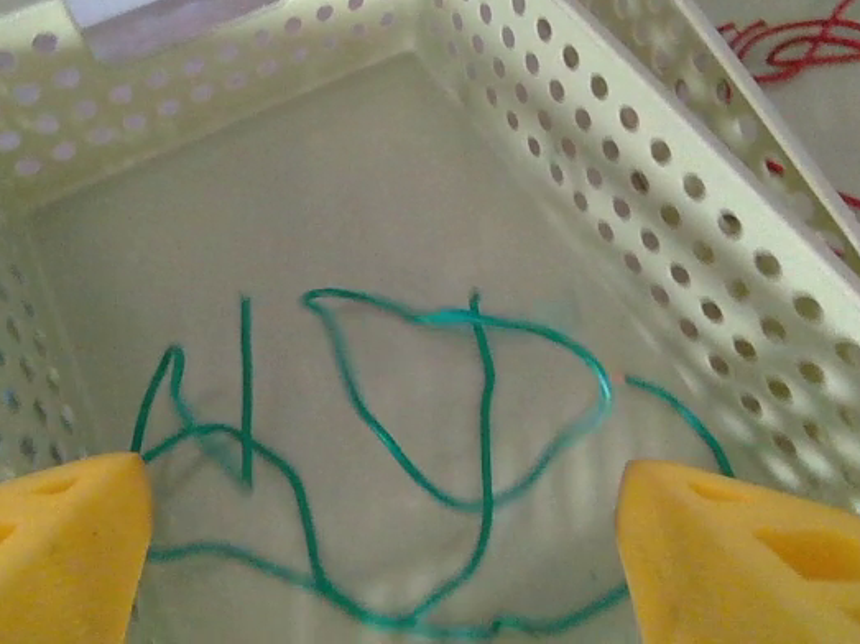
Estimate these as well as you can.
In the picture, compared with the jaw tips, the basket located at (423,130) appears higher.
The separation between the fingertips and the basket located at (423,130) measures 21cm.
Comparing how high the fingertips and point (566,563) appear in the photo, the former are higher.
